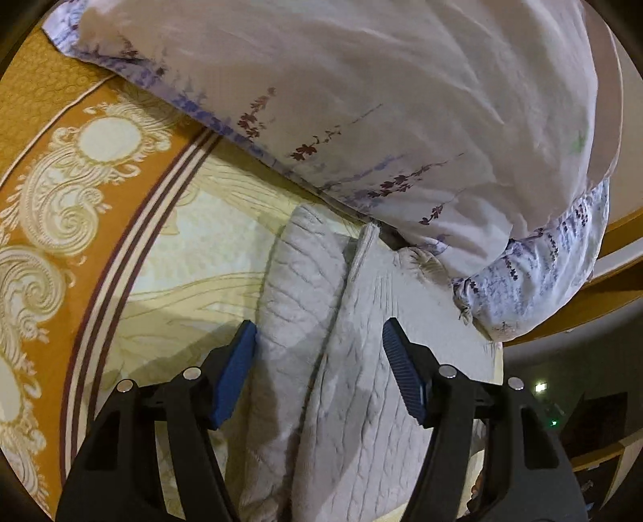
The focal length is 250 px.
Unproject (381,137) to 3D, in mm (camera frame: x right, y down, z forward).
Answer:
(32, -66, 118)

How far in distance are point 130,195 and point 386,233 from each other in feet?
0.65

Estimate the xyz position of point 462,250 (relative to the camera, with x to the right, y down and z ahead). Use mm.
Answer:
(141, -11, 218)

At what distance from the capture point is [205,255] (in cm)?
11.5

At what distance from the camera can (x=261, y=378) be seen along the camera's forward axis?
0.10 metres

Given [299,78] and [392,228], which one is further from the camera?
[392,228]

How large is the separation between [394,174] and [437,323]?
18.4 centimetres

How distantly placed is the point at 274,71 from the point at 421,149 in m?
0.09

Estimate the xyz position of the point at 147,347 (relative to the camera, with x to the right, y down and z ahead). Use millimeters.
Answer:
(-73, 37, 82)

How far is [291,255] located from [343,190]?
0.07 m

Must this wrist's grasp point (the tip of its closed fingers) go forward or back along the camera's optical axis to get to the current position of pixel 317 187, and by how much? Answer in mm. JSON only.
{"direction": "forward", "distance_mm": 44}

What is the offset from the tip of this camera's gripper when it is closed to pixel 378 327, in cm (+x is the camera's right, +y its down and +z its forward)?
(3.9, 1.0, 2.9)

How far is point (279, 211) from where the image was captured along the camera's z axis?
158 mm

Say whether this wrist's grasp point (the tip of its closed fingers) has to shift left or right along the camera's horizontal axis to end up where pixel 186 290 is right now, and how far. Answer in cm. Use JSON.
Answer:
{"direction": "left", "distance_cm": 6.2}

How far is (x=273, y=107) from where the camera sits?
107 mm

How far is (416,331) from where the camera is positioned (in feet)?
0.70

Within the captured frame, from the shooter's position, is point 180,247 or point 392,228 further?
point 392,228

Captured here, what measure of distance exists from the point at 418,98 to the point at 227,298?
0.14 m

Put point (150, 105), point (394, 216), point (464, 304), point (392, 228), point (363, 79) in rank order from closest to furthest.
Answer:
point (363, 79)
point (150, 105)
point (394, 216)
point (392, 228)
point (464, 304)

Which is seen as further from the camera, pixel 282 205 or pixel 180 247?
pixel 282 205

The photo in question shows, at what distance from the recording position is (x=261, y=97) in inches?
3.95

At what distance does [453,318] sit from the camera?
0.966ft

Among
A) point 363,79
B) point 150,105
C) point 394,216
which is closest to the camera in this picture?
point 363,79

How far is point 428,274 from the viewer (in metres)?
0.25

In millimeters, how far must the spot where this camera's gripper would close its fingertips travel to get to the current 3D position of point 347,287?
27

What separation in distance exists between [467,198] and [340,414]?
0.18 metres

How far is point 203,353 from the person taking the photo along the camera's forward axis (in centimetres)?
9.8
